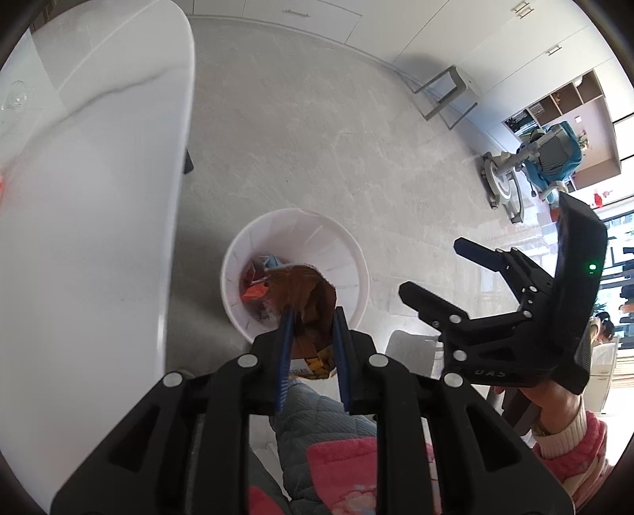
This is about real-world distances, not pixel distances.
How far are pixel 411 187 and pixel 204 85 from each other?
48.05 inches

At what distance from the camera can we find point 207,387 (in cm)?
7.0

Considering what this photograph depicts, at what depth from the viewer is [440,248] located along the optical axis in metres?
1.205

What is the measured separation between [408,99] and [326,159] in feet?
3.209

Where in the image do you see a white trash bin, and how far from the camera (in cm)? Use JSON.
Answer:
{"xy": [344, 241], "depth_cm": 43.9}

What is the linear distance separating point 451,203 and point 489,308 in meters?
0.772

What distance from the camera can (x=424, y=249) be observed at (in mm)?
1159

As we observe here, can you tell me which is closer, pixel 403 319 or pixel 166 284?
pixel 166 284

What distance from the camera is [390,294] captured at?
1.047 metres

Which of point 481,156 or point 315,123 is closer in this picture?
point 315,123

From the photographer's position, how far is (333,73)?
1.192 metres

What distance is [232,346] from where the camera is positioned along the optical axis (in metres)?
0.804

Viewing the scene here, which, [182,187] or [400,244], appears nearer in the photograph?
[182,187]

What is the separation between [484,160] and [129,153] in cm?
231.7

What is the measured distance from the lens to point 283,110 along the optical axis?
1.026 m

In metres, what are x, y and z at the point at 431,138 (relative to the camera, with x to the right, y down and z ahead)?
(0.810, -0.813, 1.367)

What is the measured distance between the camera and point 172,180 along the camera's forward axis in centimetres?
14.3

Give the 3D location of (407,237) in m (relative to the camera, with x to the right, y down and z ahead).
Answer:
(0.470, -0.103, 1.132)

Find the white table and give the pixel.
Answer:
(99,197)
